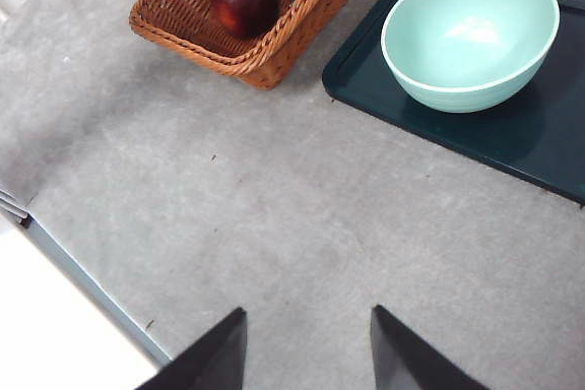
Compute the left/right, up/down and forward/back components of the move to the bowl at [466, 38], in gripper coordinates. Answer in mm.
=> Right 132 millimetres, up 69 millimetres, forward 303 millimetres.
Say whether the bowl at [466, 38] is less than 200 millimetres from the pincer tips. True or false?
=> False.
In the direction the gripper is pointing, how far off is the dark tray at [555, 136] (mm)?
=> Approximately 221 millimetres.
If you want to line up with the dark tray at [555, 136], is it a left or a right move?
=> Right.
